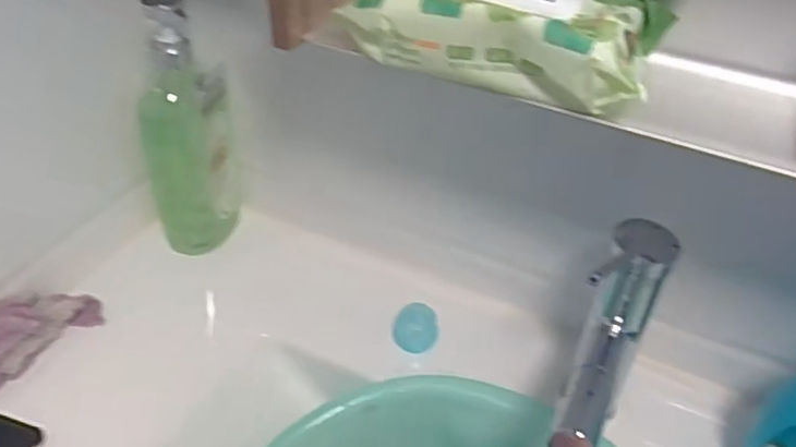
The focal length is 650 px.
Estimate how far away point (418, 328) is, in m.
0.617
